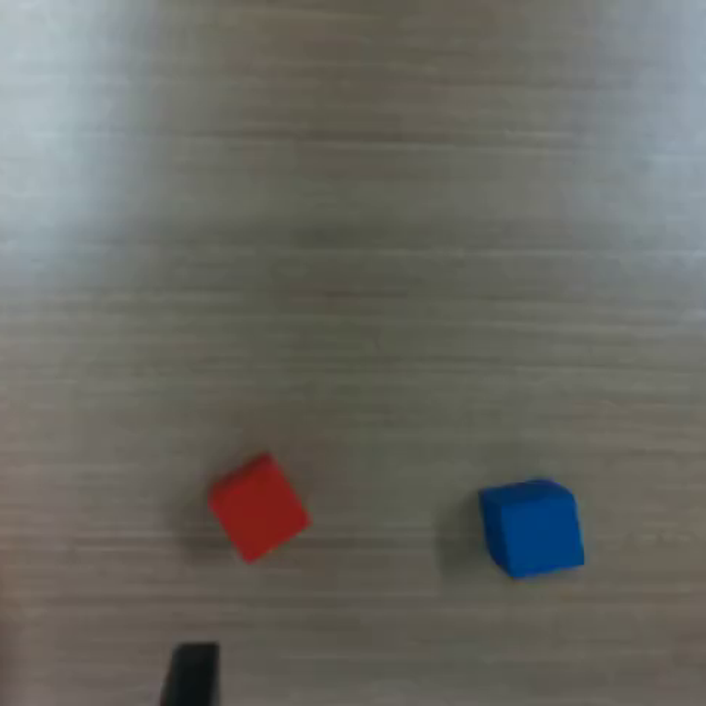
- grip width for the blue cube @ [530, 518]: 33 millimetres
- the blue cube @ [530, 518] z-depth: 303 millimetres
